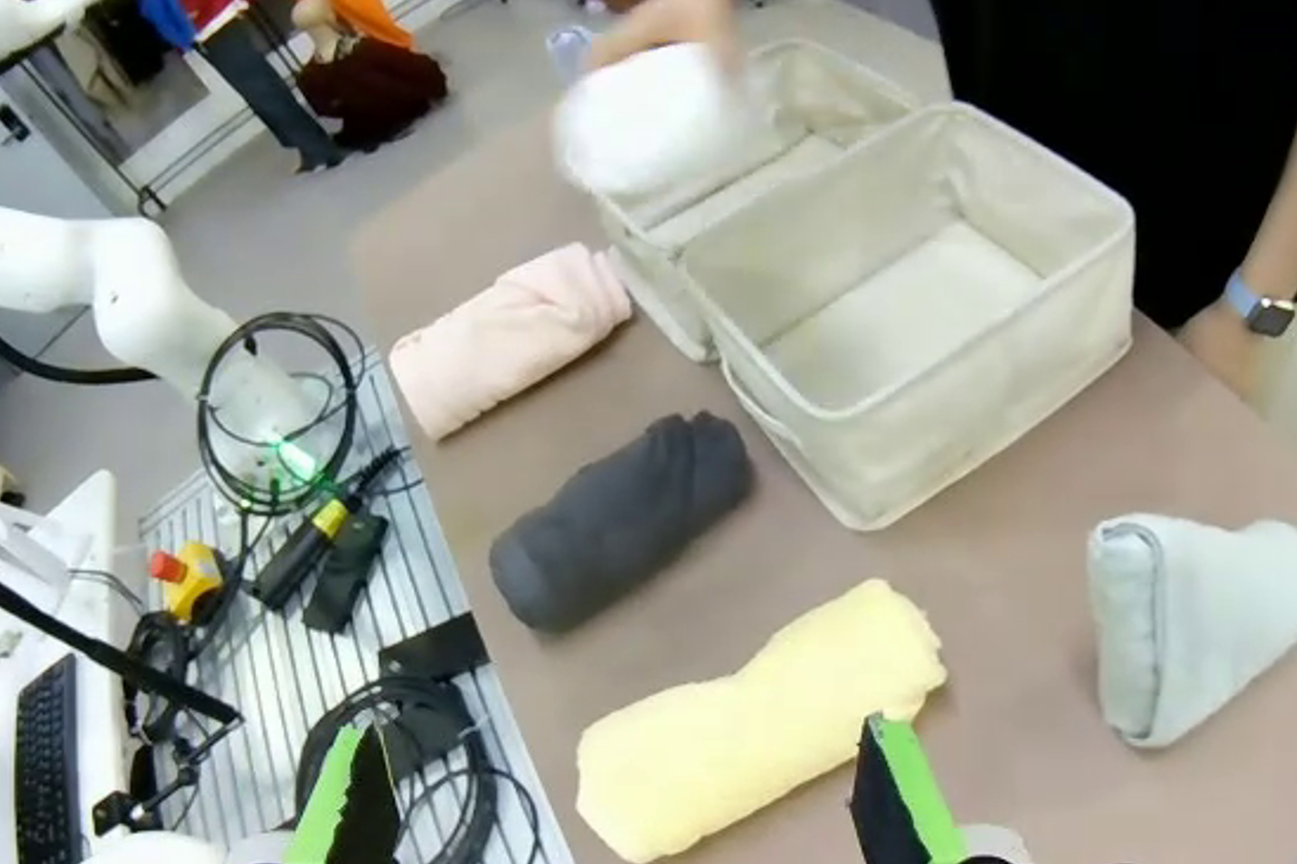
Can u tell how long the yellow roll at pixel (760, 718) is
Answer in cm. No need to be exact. 24
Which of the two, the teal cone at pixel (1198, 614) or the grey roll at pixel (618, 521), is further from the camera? grey roll
